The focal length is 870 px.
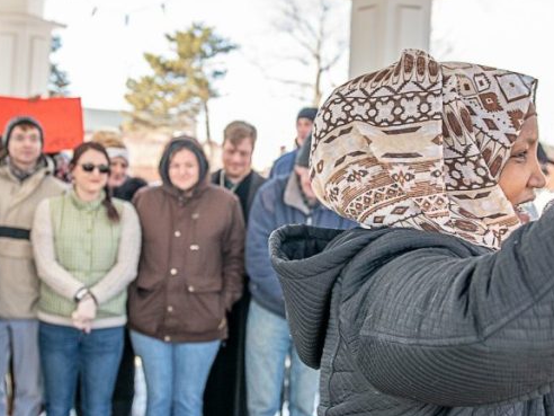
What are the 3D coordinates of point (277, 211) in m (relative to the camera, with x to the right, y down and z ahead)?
(0.00, 0.02, 4.42)

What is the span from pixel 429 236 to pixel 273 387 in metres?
3.49

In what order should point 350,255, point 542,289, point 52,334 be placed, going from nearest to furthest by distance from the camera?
point 542,289 < point 350,255 < point 52,334

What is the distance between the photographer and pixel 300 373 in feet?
14.6

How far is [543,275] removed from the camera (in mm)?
879

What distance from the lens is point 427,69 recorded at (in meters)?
1.25

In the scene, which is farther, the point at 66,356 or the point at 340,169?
the point at 66,356

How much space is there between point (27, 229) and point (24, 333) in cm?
54

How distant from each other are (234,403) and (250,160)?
1460mm

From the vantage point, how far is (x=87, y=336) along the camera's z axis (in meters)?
4.38

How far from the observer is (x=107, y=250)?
4445 mm

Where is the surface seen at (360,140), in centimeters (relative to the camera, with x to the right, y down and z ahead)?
(12, -10, 126)

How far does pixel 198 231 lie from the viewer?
4.56 m

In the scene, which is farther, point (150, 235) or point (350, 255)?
point (150, 235)

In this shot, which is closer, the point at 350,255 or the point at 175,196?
the point at 350,255

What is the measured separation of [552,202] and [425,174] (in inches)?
7.5

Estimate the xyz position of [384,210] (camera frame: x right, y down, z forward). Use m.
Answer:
(0.15, 0.00, 1.22)

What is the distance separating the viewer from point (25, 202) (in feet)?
14.9

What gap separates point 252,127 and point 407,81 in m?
4.18

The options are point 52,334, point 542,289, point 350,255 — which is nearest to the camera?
point 542,289

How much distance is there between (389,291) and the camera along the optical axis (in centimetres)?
107

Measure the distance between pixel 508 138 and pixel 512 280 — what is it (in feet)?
1.39

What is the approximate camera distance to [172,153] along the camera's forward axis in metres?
4.63
